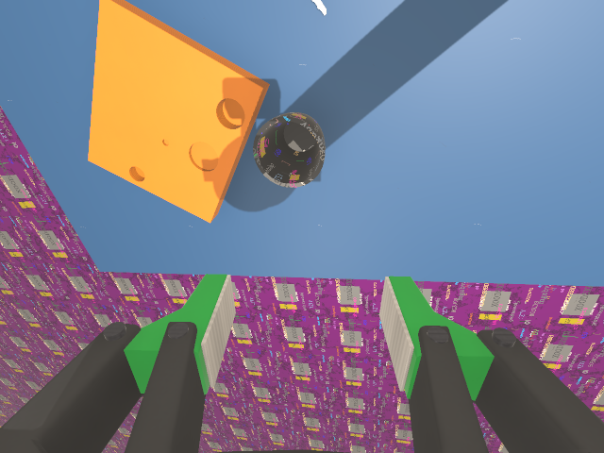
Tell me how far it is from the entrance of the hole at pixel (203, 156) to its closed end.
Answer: 0.005 m
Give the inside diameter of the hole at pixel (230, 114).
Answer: 0.034 m
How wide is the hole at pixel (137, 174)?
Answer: 0.022 m
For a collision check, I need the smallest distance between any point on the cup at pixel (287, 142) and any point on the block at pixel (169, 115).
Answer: 0.025 m
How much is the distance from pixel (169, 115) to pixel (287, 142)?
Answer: 0.143 m
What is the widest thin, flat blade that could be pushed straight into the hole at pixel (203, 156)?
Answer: 0.039 m
